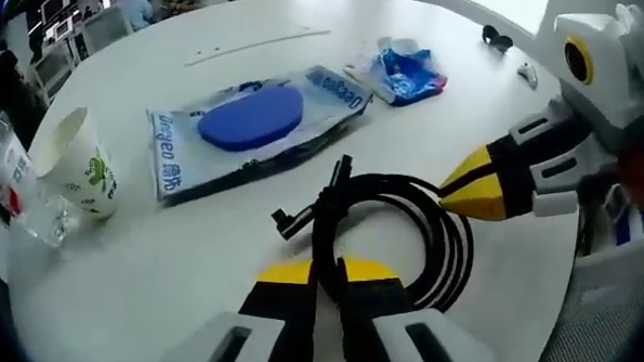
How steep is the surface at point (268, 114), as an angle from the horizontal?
about 2°

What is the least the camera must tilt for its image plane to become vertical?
about 54°

